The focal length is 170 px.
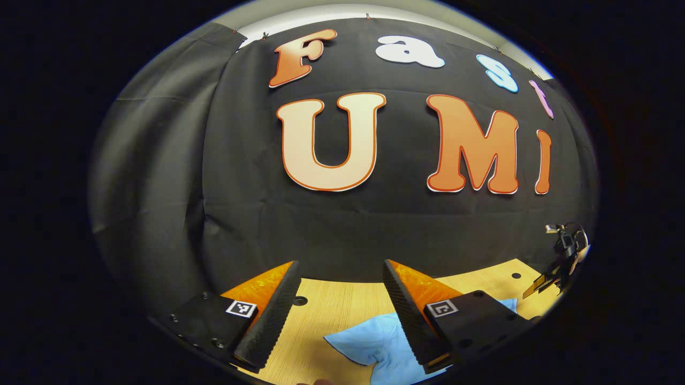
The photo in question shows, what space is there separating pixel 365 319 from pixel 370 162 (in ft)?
1.66

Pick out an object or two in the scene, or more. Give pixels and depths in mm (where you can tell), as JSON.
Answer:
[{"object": "shirt", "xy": [369, 343]}, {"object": "black cloth wall", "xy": [348, 230], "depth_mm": 501}, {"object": "tabletop", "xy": [300, 300], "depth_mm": 442}]

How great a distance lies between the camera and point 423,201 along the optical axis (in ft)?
1.42

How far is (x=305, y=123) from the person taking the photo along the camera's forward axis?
1.514 feet

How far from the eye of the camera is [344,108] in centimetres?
42.4

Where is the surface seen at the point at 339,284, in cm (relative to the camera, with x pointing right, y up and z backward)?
(-1.2, -36.4, -54.5)

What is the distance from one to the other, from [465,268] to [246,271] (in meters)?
0.80

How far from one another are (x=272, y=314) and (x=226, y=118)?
0.61m

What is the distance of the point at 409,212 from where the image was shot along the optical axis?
451mm

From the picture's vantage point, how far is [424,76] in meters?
0.35

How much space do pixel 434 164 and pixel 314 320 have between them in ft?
1.94

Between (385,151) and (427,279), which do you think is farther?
(385,151)

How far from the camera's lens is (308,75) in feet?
1.40

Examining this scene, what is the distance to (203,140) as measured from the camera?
0.37 meters

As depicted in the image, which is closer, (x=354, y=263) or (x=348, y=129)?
(x=348, y=129)

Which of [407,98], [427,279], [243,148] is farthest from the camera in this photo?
[243,148]

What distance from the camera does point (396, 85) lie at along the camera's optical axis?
0.38m

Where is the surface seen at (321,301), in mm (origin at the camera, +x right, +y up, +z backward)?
(-68, -381, -445)
